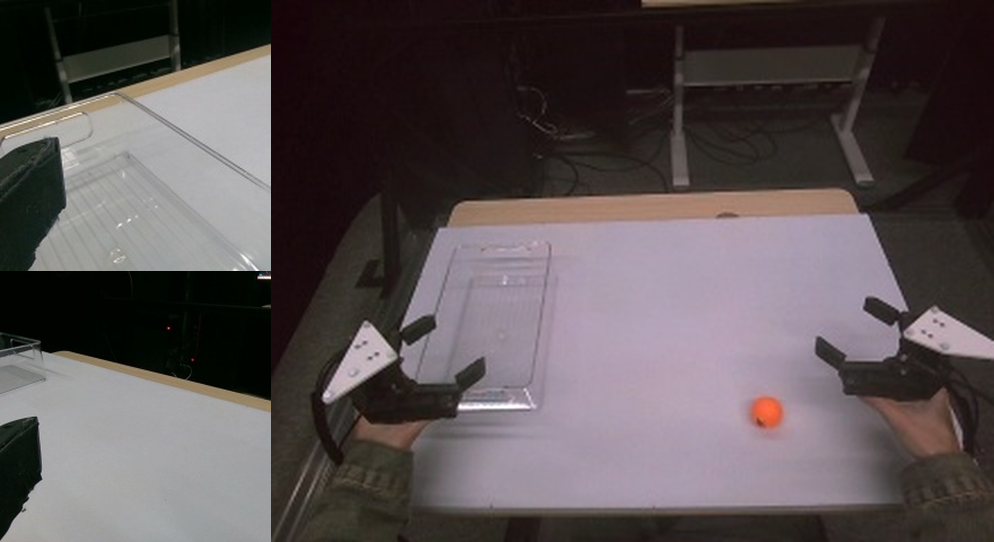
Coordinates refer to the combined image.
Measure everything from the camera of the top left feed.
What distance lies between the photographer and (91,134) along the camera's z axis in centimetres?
40.8

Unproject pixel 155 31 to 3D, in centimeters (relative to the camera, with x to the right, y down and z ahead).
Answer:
(13.8, -67.9, 198.7)

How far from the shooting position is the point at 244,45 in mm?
1422

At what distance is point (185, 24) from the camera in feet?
7.196

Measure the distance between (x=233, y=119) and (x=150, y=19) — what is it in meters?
1.695

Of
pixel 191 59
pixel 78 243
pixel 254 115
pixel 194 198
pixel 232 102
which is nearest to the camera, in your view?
pixel 78 243

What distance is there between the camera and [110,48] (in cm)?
188.7

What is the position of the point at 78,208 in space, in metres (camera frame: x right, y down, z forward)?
(-0.051, 0.067, 0.297)

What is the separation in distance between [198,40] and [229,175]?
2.178m

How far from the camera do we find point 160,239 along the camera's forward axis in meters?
0.253

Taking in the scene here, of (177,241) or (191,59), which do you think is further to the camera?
(191,59)

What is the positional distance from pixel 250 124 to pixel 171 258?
0.222m

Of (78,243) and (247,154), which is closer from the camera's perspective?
(78,243)

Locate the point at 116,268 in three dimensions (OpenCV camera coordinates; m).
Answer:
(-0.013, 0.100, 0.236)

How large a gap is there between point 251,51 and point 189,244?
0.583 metres

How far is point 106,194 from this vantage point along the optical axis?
1.011 feet

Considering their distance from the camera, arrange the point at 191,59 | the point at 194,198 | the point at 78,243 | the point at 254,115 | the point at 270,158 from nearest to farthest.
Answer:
the point at 78,243, the point at 194,198, the point at 270,158, the point at 254,115, the point at 191,59

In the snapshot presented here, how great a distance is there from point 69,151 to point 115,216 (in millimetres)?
127

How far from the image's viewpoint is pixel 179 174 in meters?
0.319

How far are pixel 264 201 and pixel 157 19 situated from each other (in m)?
1.867

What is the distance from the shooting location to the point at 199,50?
2362mm

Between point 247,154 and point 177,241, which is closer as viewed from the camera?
point 177,241

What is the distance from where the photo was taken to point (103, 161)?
1.164 feet
